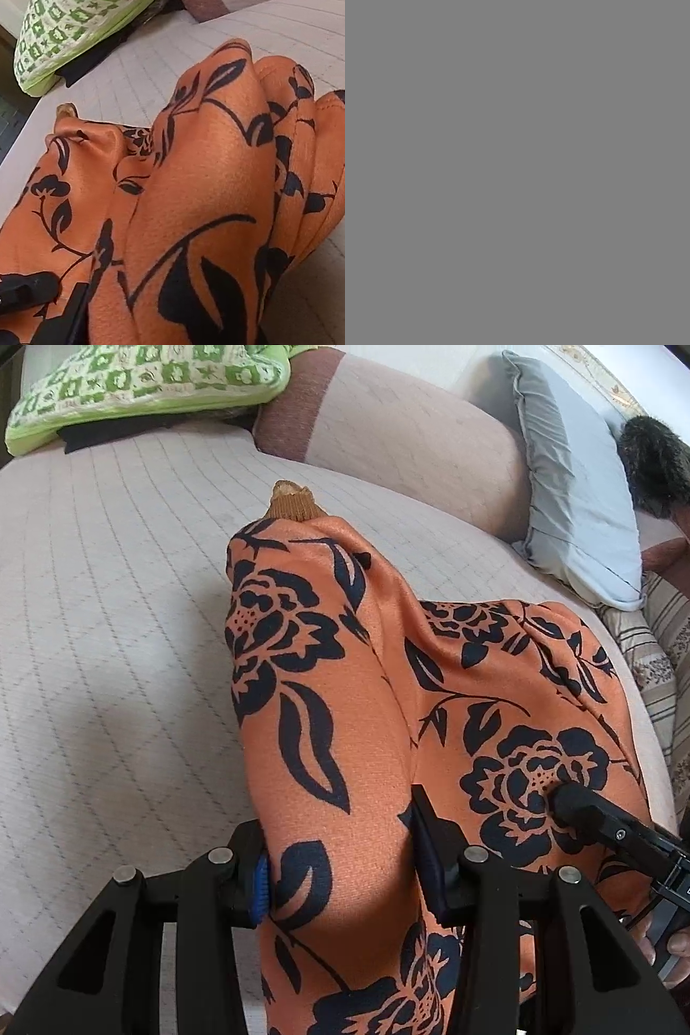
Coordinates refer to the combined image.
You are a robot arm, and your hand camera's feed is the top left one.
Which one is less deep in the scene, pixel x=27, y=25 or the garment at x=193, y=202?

the garment at x=193, y=202

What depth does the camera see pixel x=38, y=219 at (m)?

about 0.21 m

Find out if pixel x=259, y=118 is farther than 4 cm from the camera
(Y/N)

Y

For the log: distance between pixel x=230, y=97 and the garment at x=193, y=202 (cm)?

about 3 cm

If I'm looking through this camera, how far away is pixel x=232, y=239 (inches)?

about 3 in

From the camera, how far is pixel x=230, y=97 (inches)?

about 4 in

